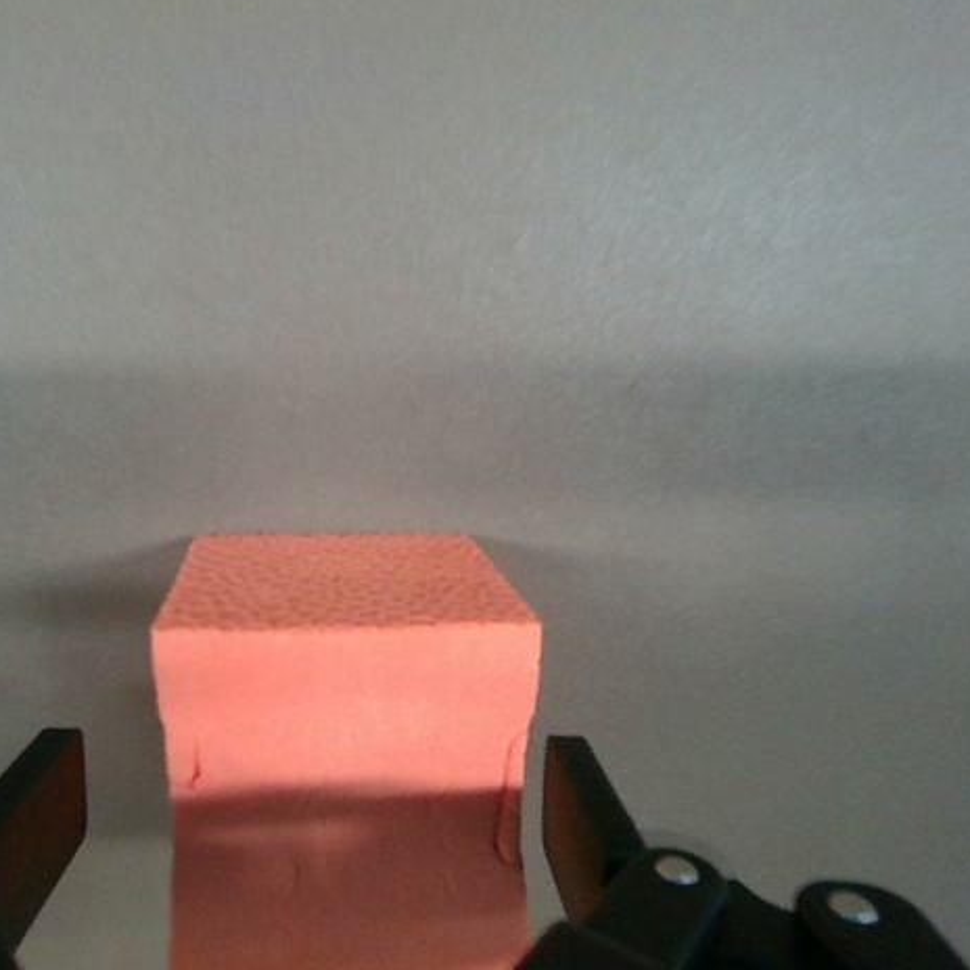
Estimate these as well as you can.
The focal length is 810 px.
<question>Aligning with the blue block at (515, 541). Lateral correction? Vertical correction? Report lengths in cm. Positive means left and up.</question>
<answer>Not visible.</answer>
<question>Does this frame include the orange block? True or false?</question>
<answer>True.</answer>
